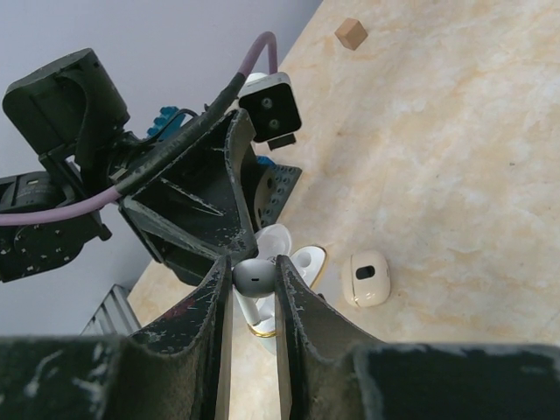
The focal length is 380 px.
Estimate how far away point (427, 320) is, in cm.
31.7
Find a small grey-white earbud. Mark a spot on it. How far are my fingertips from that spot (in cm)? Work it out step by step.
Where the fingertips would meet: pixel (256, 264), depth ≈ 14.9 cm
Small grey-white earbud: pixel (255, 271), depth ≈ 14.4 cm
Ahead = object depth − fingertip depth = 14.4 − 14.9 = -0.5 cm
Right of the fingertips ≈ -0.1 cm
Down from the fingertips ≈ 0.2 cm
Total distance = √(ahead² + right² + down²) = √((-0.5)² + (-0.1)² + 0.2²) = 0.5 cm
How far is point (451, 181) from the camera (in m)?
0.363
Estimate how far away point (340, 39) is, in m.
0.569
